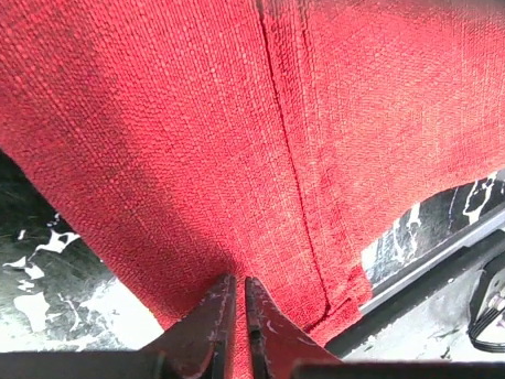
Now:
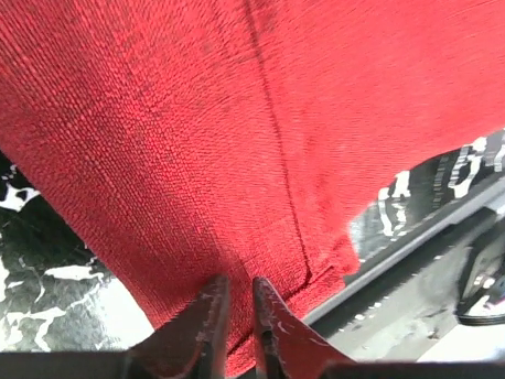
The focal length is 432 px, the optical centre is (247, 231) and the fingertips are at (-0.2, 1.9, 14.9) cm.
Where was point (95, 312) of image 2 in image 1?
[123, 339]
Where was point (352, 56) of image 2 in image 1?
[365, 105]
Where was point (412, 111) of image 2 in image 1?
[424, 150]
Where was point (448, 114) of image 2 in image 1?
[458, 151]
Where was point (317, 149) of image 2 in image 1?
[331, 187]
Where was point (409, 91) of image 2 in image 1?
[421, 132]
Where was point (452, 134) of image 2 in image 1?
[463, 170]
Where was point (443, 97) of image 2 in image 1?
[454, 136]
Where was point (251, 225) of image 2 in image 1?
[271, 259]
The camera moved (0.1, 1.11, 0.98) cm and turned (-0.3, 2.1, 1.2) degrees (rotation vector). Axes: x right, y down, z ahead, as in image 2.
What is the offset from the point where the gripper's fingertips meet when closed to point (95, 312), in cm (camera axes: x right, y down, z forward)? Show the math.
In image 1: (123, 339)
Lens distortion: small
Without the rotation = (123, 339) rotated by (0.3, -2.1, -1.2) degrees = (108, 341)
Shift in y = 341 - 312 = 29 px
Pixels from centre = 341 - 231 = 110 px
Depth = (focal length * move down - pixels from centre * move ahead) / shift = (432 * 1.11 - 110 * 0.98) / 29 = (479.52 - 107.8) / 29 = 371.72 / 29 = 12.8 cm
Right of the camera = (x - centre x) * depth / focal length = (95 - 247) * 12.8 / 432 = -4.5 cm
Down from the camera = (y - centre y) * depth / focal length = (312 - 231) * 12.8 / 432 = 2.4 cm
Offset = (right, down, depth) - fingertips = (-4.5, 2.4, 12.8) - (-0.2, 1.9, 14.9) = (-4.3, 0.5, -2.1) cm
Is that point where the fingertips would close? maybe
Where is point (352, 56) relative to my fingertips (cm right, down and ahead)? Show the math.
In image 1: (365, 105)
Lens distortion: small
Without the rotation = (365, 105) rotated by (0.3, -2.1, -1.2) degrees = (346, 101)
Shift in y = 101 - 56 = 45 px
Pixels from centre = 101 - 231 = -130 px
Depth = (focal length * move down - pixels from centre * move ahead) / shift = (432 * 1.11 - (-130) * 0.98) / 45 = (479.52 - (-127.4)) / 45 = 606.92 / 45 = 13.5 cm
Right of the camera = (x - centre x) * depth / focal length = (352 - 247) * 13.5 / 432 = 3.3 cm
Down from the camera = (y - centre y) * depth / focal length = (56 - 231) * 13.5 / 432 = -5.5 cm
Offset = (right, down, depth) - fingertips = (3.3, -5.5, 13.5) - (-0.2, 1.9, 14.9) = (3.5, -7.4, -1.4) cm
Is that point where the fingertips would close? no
